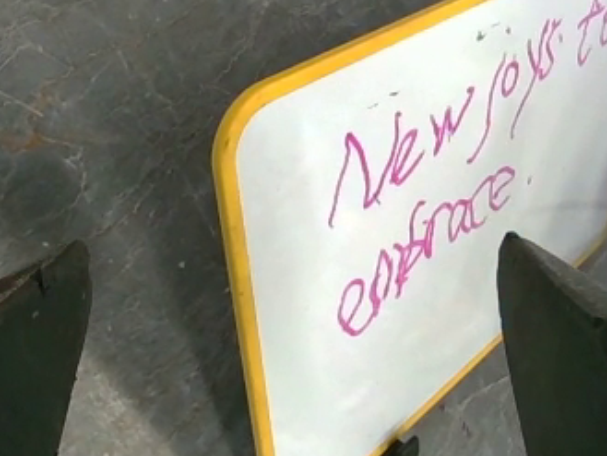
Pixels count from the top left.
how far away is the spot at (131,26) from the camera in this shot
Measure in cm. ~34.7 cm
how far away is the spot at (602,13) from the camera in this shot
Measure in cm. ~34.7 cm
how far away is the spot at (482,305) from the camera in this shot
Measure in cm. ~37.5 cm
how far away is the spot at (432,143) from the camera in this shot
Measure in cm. ~28.3 cm
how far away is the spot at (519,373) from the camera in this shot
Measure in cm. ~13.6 cm
